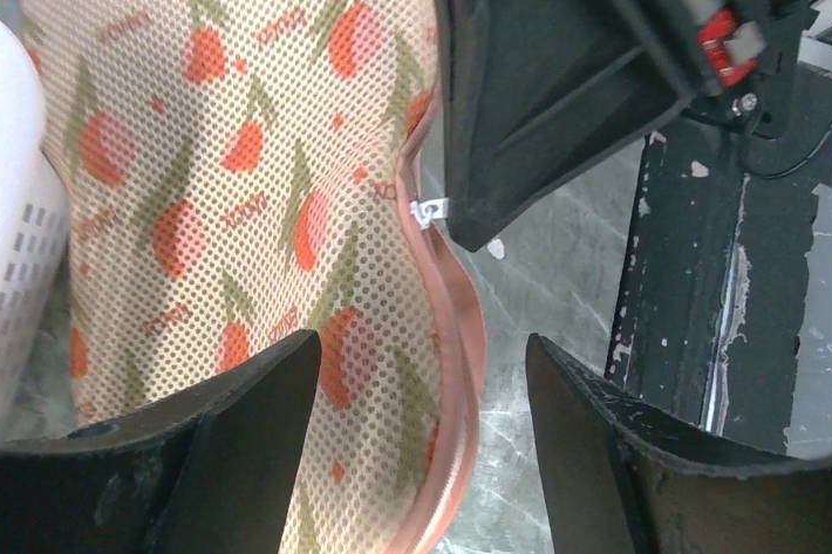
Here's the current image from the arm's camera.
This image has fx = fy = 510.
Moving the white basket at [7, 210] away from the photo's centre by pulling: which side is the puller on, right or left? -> Left
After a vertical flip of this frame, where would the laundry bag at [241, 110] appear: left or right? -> Left
